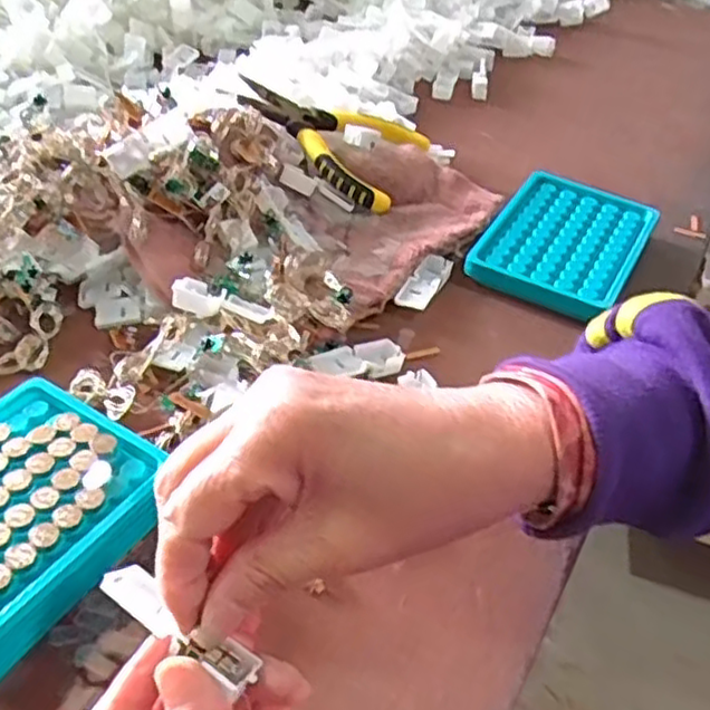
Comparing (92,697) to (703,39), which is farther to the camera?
(703,39)

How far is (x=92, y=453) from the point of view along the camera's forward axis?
33.4 centimetres

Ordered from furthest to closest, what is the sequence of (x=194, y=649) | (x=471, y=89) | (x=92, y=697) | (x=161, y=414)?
(x=471, y=89) → (x=161, y=414) → (x=92, y=697) → (x=194, y=649)

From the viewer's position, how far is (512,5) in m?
0.829

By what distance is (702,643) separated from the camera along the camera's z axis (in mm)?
1128

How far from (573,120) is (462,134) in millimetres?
104

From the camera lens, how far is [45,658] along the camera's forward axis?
301 millimetres

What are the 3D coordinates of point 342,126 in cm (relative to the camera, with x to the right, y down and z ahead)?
(-1.0, -17.3, 57.5)

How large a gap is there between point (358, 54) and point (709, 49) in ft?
1.396

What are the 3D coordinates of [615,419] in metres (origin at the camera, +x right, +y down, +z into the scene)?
(0.082, 0.020, 0.239)

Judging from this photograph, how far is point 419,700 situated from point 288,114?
41.8cm

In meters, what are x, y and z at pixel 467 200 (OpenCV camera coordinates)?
(0.081, -0.112, 0.549)

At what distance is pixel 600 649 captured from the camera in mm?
1123

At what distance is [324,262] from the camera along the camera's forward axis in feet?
1.546

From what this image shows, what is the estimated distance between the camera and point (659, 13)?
0.910m

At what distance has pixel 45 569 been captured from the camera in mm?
299

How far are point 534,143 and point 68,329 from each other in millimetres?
406

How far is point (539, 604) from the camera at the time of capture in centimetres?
33.0

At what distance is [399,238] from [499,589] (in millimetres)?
257

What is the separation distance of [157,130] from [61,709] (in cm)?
33.2

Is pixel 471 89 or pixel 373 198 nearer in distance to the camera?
pixel 373 198

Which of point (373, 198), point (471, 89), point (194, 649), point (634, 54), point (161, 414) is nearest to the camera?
point (194, 649)

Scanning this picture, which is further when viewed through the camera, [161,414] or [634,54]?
[634,54]
